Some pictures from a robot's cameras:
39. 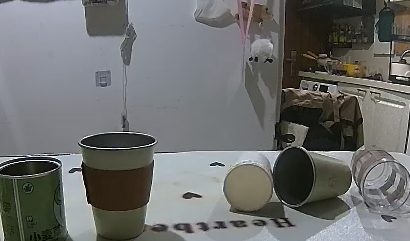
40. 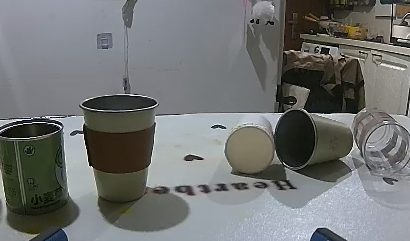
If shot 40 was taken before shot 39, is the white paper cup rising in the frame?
no
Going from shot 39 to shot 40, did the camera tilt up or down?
down
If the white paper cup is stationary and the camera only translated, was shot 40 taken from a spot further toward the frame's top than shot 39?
no
